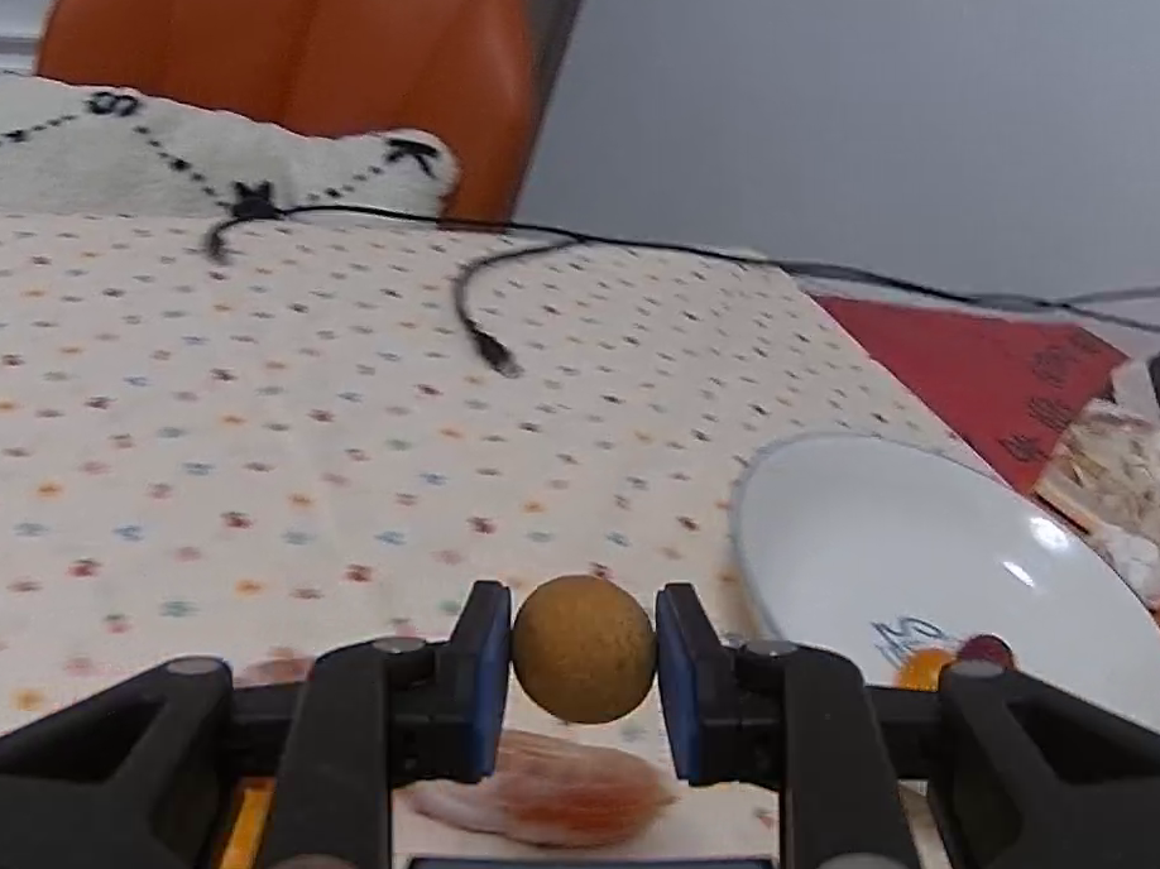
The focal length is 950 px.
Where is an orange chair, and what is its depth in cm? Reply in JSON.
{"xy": [296, 33], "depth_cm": 83.9}
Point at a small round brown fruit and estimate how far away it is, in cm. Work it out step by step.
Location: (583, 648)
Endpoints: (583, 576), (583, 724)
Size in the image = 724 − 576 = 148 px
True size ≈ 2.3 cm
Distance = focal length × true size / size in the image = 950 × 2.3 / 148 = 14.8 cm
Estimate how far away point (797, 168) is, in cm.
129.7
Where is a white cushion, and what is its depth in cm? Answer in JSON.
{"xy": [182, 153], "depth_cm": 73.3}
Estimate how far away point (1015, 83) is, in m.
0.994
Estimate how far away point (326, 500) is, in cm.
31.9
